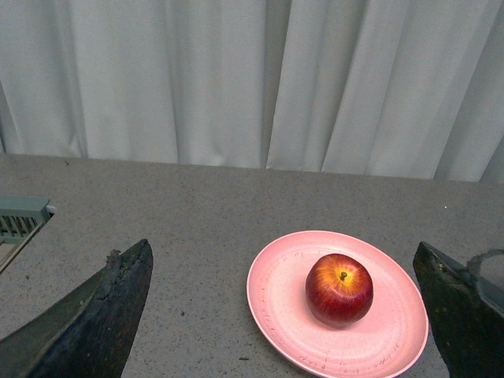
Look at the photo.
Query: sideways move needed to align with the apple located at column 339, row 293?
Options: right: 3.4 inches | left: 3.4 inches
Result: right: 3.4 inches
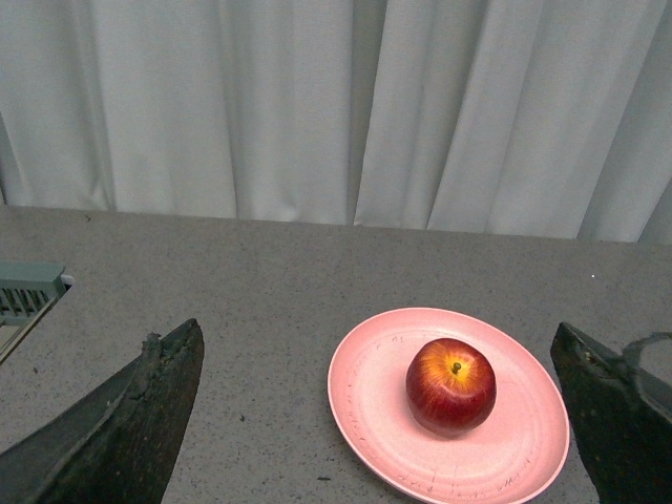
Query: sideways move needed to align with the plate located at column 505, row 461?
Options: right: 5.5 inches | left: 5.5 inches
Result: right: 5.5 inches
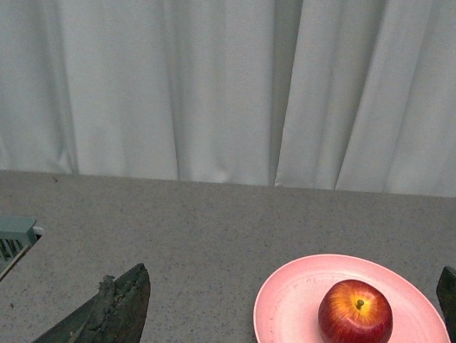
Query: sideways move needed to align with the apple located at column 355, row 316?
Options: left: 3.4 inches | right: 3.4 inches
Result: right: 3.4 inches
